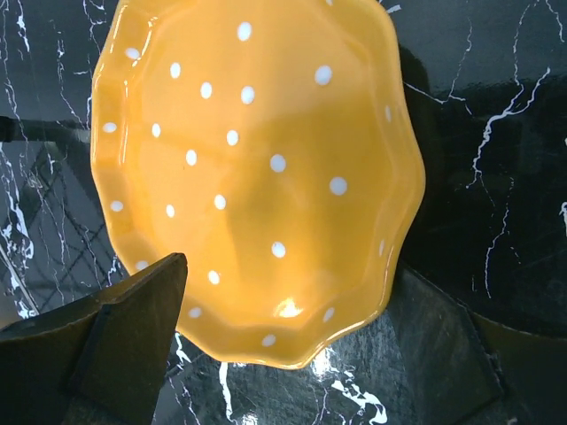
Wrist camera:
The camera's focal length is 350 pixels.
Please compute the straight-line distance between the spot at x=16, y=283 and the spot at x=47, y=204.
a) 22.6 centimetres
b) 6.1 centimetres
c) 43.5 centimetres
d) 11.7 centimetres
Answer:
d
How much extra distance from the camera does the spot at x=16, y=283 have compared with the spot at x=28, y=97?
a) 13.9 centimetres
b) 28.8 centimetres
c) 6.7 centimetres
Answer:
c
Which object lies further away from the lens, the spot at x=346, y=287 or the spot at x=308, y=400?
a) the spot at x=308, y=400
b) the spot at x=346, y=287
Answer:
a
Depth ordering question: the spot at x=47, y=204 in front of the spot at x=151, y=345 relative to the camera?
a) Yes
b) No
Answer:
b
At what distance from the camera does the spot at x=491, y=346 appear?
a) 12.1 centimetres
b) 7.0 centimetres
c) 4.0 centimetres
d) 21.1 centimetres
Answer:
b
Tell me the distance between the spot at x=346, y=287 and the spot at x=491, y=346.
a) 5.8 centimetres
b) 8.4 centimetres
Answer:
b
